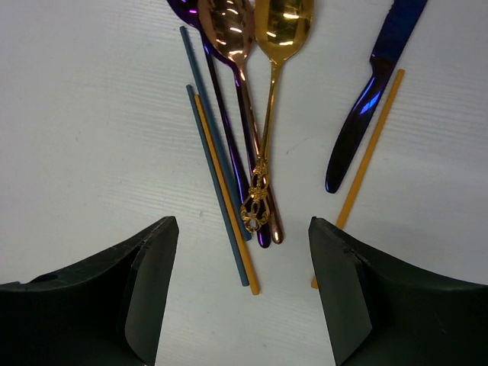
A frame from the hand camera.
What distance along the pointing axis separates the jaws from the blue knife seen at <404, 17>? 13.2 centimetres
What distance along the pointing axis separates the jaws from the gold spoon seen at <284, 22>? 13.3 centimetres
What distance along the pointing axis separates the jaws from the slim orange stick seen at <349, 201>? 6.3 centimetres
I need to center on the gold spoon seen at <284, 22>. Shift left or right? right
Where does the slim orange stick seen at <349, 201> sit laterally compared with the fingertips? 8.6 centimetres to the right
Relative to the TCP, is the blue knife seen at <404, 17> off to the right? yes
